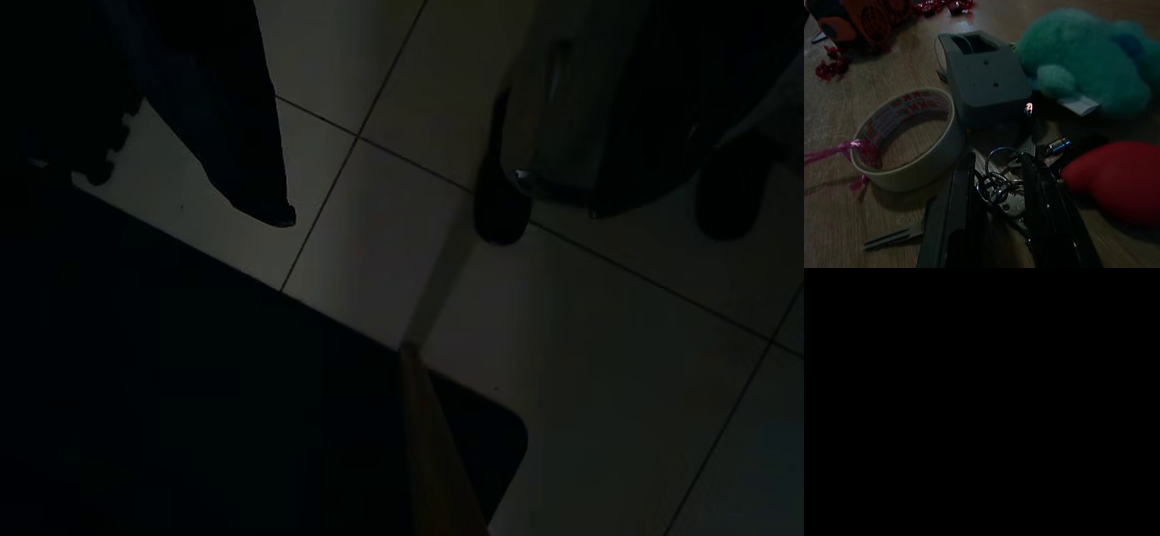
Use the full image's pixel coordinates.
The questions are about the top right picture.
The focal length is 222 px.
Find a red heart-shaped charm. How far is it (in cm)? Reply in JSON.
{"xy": [1119, 179], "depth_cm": 9.8}
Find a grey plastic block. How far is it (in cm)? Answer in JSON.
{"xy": [982, 75], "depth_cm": 14.5}
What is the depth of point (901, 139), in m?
0.188
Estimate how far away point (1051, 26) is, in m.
0.141
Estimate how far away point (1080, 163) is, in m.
0.112
